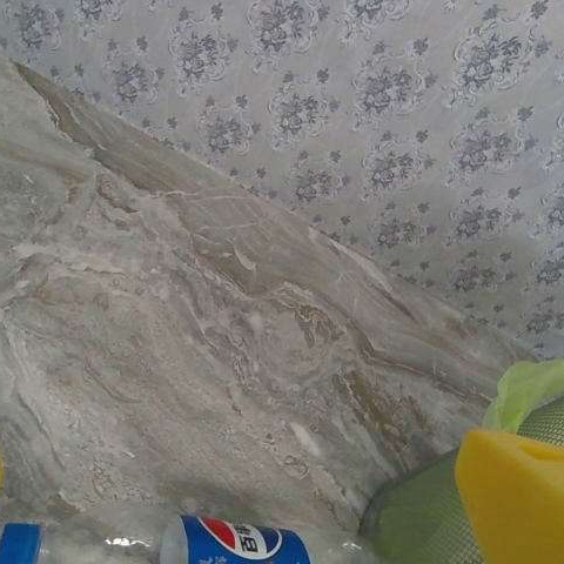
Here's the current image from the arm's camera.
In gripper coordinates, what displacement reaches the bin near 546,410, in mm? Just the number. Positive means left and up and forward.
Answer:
-169, -92, 121
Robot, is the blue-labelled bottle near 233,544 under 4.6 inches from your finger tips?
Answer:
No.
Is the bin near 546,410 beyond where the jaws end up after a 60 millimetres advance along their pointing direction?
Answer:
Yes.
